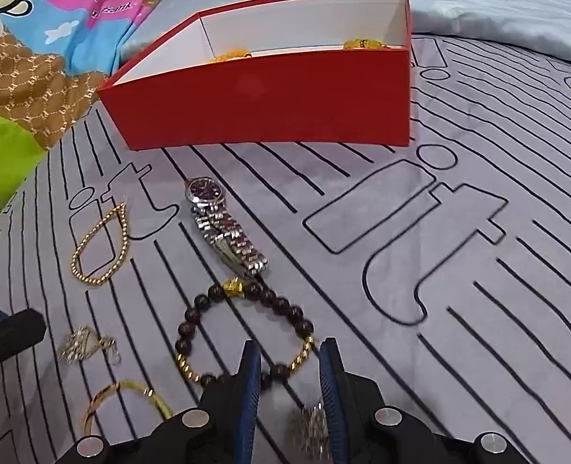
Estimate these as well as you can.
Operator: Checking: how far is the spot at pixel 230,34 from my camera right now in cm? No need to be exact. Leave out the unit.
Robot: 35
Operator: Please tell me whether the spot at pixel 331,180 or the spot at pixel 425,276 is farther from the camera.
Robot: spot at pixel 331,180
Operator: please estimate depth for the spot at pixel 377,139
Answer in cm. No need to be exact. Leave out the unit.
Robot: 21
Operator: Given the spot at pixel 330,13 and the spot at pixel 200,321, return the one farther from the camera.
Robot: spot at pixel 330,13
Operator: Estimate depth: the spot at pixel 315,329. Answer in cm. No need to be exact. Leave out the unit.
Robot: 15
